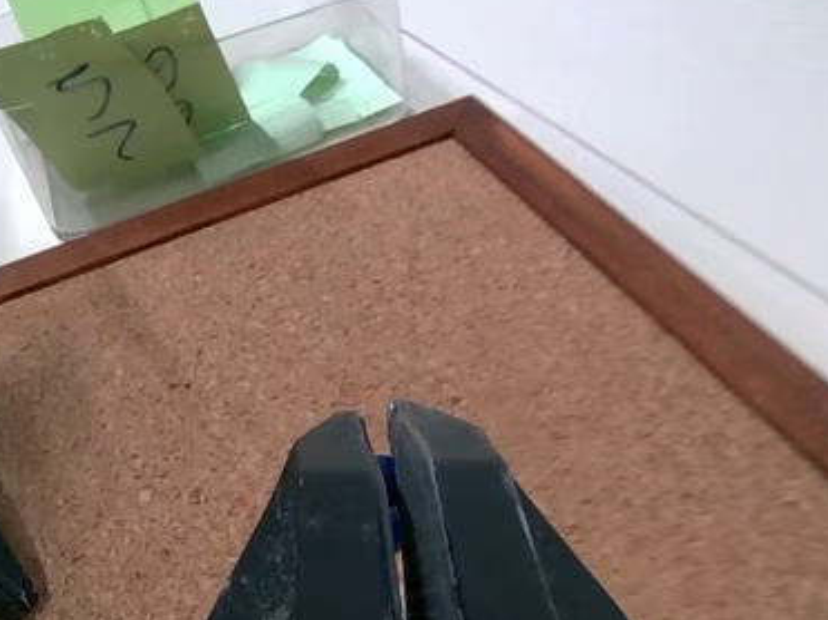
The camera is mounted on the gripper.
The green note at 74,90 is approximately 66 mm in width.
